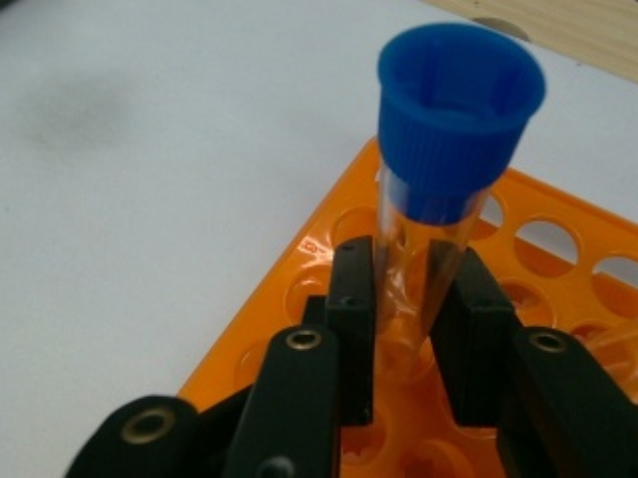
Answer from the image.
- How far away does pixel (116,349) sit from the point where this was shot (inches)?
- about 6.5 inches
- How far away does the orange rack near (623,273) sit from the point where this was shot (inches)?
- about 4.5 inches
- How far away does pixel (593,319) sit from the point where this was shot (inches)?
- about 4.1 inches
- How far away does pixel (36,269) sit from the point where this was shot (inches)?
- about 7.2 inches
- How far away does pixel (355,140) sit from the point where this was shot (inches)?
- about 7.7 inches
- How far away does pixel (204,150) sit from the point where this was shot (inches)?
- about 8.0 inches
